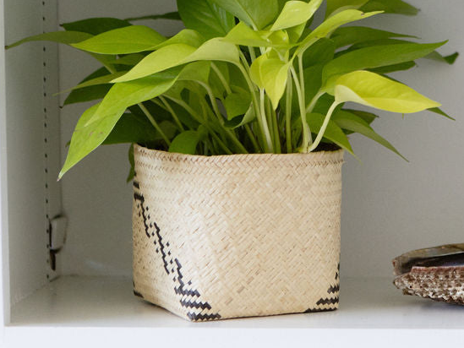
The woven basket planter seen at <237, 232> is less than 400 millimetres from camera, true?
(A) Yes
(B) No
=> (B) No
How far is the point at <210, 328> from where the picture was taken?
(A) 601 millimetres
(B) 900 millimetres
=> (B) 900 millimetres
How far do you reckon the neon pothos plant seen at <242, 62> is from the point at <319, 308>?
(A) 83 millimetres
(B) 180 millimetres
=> (B) 180 millimetres
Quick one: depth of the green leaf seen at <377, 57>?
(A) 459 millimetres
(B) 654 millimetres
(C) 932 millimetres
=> (C) 932 millimetres
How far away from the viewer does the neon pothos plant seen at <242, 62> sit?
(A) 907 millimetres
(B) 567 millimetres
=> (A) 907 millimetres
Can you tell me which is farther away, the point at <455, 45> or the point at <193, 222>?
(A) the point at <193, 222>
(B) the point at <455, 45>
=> (B) the point at <455, 45>
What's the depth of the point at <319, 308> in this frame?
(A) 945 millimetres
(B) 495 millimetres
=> (A) 945 millimetres
